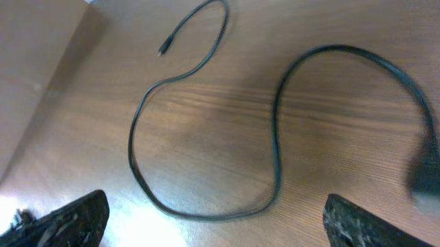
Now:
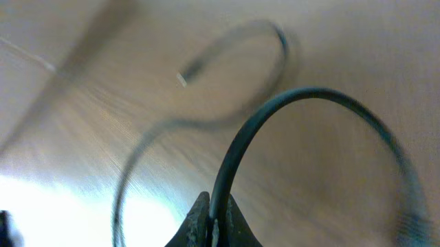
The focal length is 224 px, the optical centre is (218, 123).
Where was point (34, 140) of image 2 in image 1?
[41, 150]
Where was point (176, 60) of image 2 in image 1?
[151, 43]
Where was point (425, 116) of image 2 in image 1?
[310, 17]
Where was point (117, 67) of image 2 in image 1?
[103, 66]
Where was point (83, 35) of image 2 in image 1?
[64, 54]
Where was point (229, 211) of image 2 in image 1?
on the gripper
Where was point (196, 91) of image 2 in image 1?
[171, 58]
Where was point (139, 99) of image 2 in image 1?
[129, 81]
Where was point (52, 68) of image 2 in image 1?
[42, 89]
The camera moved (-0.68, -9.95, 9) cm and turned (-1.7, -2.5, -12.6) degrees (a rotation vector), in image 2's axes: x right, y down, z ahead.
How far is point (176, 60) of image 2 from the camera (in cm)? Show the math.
In image 1: (151, 43)
Lens distortion: small
Corrected for the turn = (151, 43) rotated by (1.7, 2.5, 12.6) degrees = (180, 25)
Shift in y = 25 - 60 = -35 px
Pixels from centre = 25 - 123 = -98 px
Depth = (focal length · move down - pixels from centre · move ahead) / shift = (224 · (-9.95) - (-98) · 9) / (-35) = (-2228.8 - (-882)) / (-35) = -1346.8 / (-35) = 38.5 cm
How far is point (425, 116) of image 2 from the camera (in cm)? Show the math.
In image 1: (310, 17)
Lens distortion: small
Corrected for the turn = (310, 17) rotated by (1.7, 2.5, 12.6) degrees = (345, 31)
Shift in y = 31 - 116 = -85 px
Pixels from centre = 31 - 123 = -92 px
Depth = (focal length · move down - pixels from centre · move ahead) / shift = (224 · (-9.95) - (-92) · 9) / (-85) = (-2228.8 - (-828)) / (-85) = -1400.8 / (-85) = 16.5 cm
